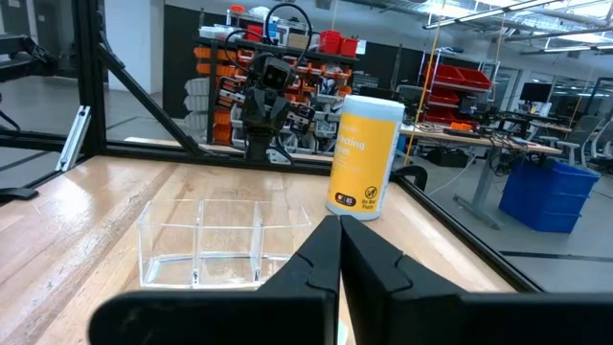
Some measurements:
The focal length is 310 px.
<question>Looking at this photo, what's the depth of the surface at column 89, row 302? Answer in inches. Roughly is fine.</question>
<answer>About 12 inches.</answer>
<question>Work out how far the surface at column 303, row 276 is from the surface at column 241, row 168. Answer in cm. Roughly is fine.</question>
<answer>The distance is about 69 centimeters.</answer>
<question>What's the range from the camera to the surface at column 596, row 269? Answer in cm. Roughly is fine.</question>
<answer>I'd say 215 centimeters.</answer>
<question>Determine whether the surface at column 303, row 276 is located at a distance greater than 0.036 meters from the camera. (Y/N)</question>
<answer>Y</answer>
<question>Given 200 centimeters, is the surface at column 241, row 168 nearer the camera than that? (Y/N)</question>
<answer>Y</answer>
